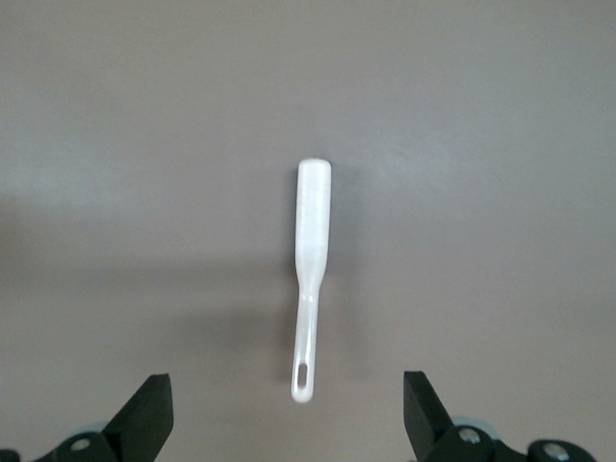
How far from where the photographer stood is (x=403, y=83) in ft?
1.610

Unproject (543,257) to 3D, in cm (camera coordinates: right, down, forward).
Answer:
(29.8, 3.4, 49.1)

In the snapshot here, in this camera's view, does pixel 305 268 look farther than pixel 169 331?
No

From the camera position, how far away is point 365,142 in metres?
0.499

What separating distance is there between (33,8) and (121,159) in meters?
0.225

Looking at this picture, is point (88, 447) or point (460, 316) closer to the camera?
point (88, 447)

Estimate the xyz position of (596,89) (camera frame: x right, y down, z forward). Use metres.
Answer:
(0.353, -0.174, 0.475)

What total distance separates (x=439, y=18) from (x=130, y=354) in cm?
59.3

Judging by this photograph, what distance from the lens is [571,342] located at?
1.624 ft

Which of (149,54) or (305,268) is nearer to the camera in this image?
(305,268)

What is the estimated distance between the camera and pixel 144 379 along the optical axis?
21.13 inches

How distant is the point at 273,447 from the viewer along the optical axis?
20.88 inches

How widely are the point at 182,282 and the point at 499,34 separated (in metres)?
0.510

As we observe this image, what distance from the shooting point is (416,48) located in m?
0.487

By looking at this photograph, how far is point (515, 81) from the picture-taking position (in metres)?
0.481

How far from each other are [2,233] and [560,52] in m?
0.762

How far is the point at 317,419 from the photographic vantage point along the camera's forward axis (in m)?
0.524

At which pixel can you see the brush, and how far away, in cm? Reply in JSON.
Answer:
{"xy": [310, 280], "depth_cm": 46.9}
